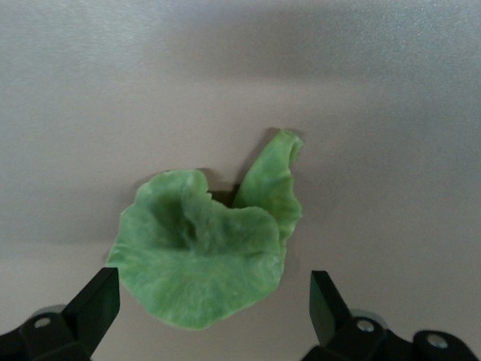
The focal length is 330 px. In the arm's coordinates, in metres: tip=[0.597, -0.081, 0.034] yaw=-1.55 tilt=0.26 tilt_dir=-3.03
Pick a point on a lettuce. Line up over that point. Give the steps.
Lettuce: at (204, 252)
Where the gripper would land: (215, 271)
Offset right in the picture ≈ -0.006 m
Offset up in the picture ≈ 0.009 m
Picture right, in the arm's axes = (cos(yaw), sin(yaw)) = (cos(-1.55), sin(-1.55)) = (0.021, -1.000)
Picture up, in the arm's axes = (-sin(yaw), cos(yaw)) = (1.000, 0.021)
Move = offset right × picture right + offset up × picture up = -0.006 × (0.021, -1.000) + 0.009 × (1.000, 0.021) = (0.009, 0.006) m
Target = tip + move = (0.597, -0.081) + (0.009, 0.006) = (0.606, -0.075) m
Distance to move = √(0.009² + 0.006²) = 0.011 m
Already lined up (within 0.02 m)? 0.011 < 0.02, so yes
